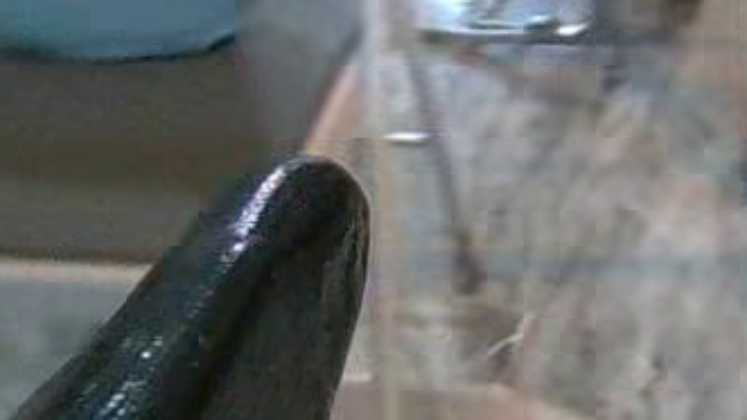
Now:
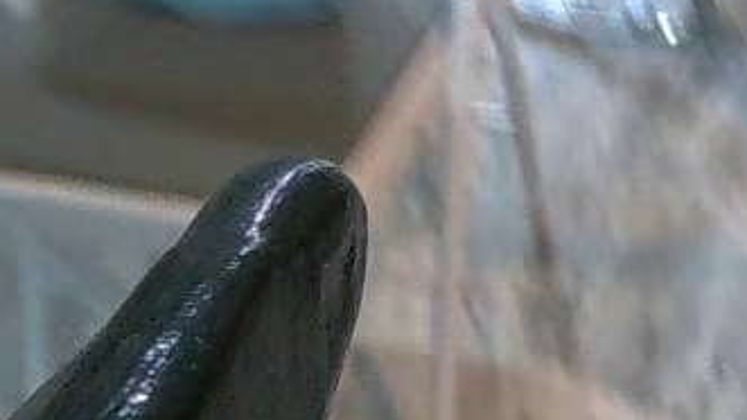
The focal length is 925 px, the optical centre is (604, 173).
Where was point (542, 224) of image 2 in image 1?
[467, 243]
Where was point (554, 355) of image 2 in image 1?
[494, 375]
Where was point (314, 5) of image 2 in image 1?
[213, 38]
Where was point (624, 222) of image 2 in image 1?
[548, 233]
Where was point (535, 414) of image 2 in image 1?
out of view
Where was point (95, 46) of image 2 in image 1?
out of view
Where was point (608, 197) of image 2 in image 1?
[529, 209]
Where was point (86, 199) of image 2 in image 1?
out of view
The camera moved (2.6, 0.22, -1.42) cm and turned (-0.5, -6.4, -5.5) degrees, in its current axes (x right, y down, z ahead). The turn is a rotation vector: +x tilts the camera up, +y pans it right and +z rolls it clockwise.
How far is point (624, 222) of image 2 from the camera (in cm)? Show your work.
In image 1: (548, 233)
Lens distortion: small
Corrected for the turn = (548, 233) rotated by (0.5, 6.4, 5.5) degrees = (646, 224)
Shift in x = 646 - 624 = 22 px
Pixels from centre = 646 - 604 = 42 px
Depth = (focal length · move right - pixels from centre · move ahead) / shift = (925 · 2.6 - 42 · (-1.42)) / 22 = (2405 - (-59.64)) / 22 = 2464.64 / 22 = 112.0 cm
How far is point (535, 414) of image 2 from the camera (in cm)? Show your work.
In image 1: out of view, so can't triangulate
Depth ≈ 92.8 cm
